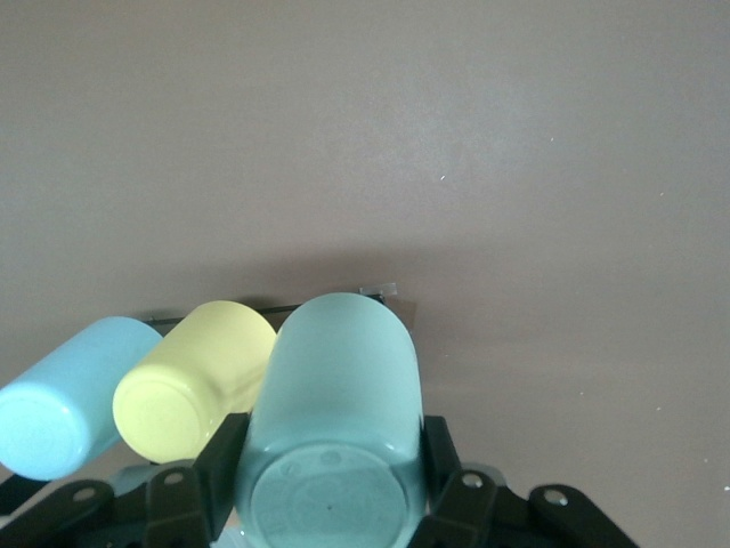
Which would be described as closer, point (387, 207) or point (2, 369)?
point (387, 207)

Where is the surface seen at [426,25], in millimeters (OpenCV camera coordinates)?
(44, -189, 332)

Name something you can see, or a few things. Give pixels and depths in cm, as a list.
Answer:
- yellow cup (193,381): 22.1 cm
- light blue cup (67,393): 23.1 cm
- mint green cup (330,424): 12.9 cm

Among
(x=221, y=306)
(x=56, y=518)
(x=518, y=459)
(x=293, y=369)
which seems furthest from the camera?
(x=518, y=459)

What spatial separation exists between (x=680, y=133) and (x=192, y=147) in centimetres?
38.5

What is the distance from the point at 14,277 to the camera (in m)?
0.383

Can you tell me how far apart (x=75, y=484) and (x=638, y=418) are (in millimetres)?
418

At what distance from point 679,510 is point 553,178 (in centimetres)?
32.1

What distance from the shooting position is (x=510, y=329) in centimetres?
37.2

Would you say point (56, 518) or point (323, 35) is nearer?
point (56, 518)

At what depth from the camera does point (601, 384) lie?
1.238 ft

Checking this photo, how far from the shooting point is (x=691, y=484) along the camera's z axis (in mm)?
390

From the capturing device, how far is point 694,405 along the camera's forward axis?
14.85 inches

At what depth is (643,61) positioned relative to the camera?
13.00 inches

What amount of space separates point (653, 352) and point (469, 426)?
6.59 inches

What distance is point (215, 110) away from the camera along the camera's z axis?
0.351 m

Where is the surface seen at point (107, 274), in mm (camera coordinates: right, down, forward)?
(-225, -1, 379)

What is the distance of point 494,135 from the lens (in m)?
0.345
